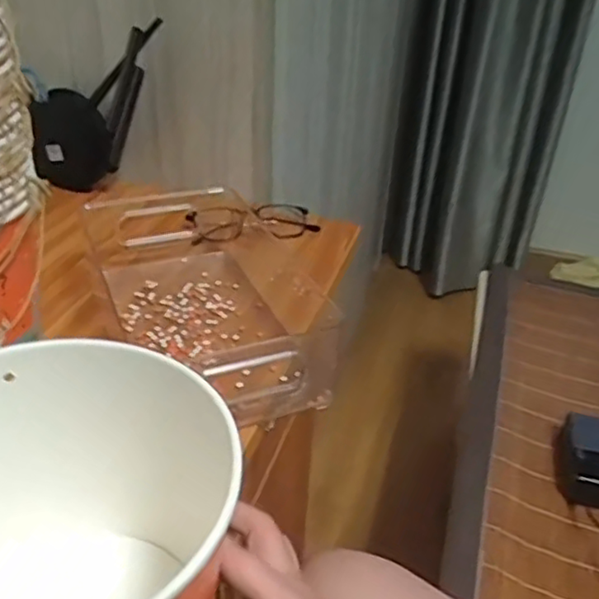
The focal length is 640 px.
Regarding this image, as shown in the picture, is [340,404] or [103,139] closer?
[103,139]

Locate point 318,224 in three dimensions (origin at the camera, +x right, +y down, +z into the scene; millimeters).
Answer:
(22, -84, 725)

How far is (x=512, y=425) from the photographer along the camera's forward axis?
3.077 feet

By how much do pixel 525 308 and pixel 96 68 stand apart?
2.665 feet

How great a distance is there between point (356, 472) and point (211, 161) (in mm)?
891

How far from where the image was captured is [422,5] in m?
1.76

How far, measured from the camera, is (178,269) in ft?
2.09

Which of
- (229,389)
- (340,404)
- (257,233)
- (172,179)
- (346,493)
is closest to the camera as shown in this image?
(229,389)

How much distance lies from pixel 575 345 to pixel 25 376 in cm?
100.6

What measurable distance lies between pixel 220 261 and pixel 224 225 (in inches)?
2.55

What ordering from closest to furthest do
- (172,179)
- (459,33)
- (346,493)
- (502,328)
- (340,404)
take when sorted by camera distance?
(172,179) < (502,328) < (346,493) < (340,404) < (459,33)

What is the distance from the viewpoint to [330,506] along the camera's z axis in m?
1.29

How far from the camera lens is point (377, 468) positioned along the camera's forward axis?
1452 millimetres

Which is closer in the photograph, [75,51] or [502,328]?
[75,51]

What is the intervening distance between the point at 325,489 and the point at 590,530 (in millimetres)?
593

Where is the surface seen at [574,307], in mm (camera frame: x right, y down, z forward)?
(497, 14, 1172)

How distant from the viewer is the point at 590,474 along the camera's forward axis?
84.7cm

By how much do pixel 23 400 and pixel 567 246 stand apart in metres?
2.24

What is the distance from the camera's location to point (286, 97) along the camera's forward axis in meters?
1.08

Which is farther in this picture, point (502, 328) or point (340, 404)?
point (340, 404)

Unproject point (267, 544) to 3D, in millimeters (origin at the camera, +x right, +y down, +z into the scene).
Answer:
(-19, 143, 373)

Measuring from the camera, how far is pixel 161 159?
0.77 meters

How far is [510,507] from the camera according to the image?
818 mm
